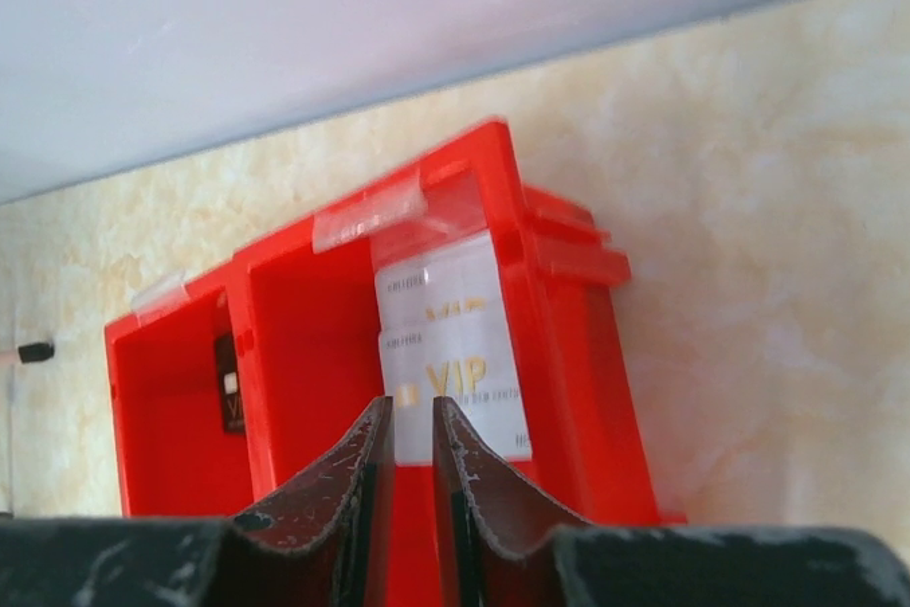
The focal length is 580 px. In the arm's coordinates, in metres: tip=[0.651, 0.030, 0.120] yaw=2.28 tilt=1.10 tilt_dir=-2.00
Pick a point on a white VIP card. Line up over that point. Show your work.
White VIP card: at (446, 356)
Going straight down, the gripper lands at: (567, 394)
Error right in the image ≈ -0.034 m
Error up in the image ≈ 0.014 m
Image right, in the arm's axes = (cos(yaw), sin(yaw)) = (cos(2.28), sin(2.28)) = (-0.651, 0.759)
Image up, in the arm's axes = (-sin(yaw), cos(yaw)) = (-0.759, -0.651)
Move = error right · image right + error up · image up = -0.034 · (-0.651, 0.759) + 0.014 · (-0.759, -0.651) = (0.012, -0.035) m
Target = tip + move = (0.651, 0.030) + (0.012, -0.035) = (0.663, -0.005) m
Distance to move = √(0.012² + (-0.035)²) = 0.037 m
Lined up already (within 0.02 m)? 0.037 ≥ 0.02, so no
